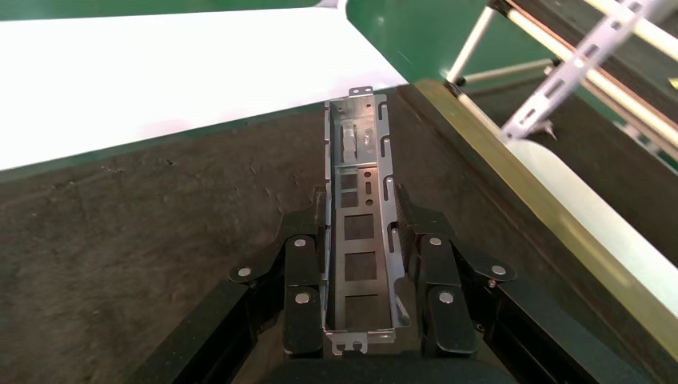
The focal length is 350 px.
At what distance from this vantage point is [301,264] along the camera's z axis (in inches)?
4.23

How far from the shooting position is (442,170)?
1.099 feet

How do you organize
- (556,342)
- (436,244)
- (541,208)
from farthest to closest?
(541,208) → (436,244) → (556,342)

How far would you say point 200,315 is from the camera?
0.088 m

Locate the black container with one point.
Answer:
(160, 231)

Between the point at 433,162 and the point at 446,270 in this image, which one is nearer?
the point at 446,270

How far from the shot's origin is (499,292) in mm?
97

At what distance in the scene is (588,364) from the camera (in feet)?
0.242

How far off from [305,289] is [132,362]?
0.164 meters

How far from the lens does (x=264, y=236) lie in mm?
256

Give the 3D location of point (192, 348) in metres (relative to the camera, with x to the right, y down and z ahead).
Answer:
(-0.034, 0.035, 0.079)

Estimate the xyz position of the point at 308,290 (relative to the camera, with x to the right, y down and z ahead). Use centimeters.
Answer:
(-0.9, 2.6, 9.7)

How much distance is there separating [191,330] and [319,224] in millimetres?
60

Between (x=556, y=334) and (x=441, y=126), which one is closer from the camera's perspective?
(x=556, y=334)

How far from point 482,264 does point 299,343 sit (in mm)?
61

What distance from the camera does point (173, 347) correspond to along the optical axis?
3.11 inches

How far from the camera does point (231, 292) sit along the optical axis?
3.82 inches
